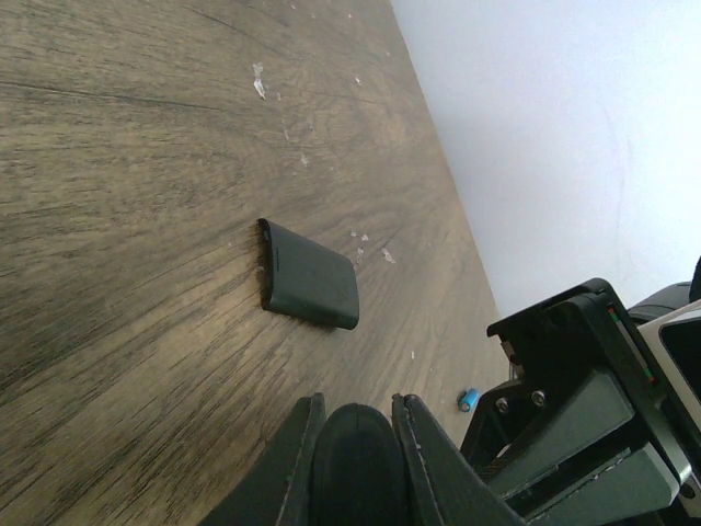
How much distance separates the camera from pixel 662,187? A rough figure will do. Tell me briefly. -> 65 cm.
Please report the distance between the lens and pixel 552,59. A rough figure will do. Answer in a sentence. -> I'd estimate 63 cm.
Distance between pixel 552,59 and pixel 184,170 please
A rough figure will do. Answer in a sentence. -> I'd say 66 cm.
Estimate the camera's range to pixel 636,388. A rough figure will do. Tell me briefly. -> About 15 cm from the camera.
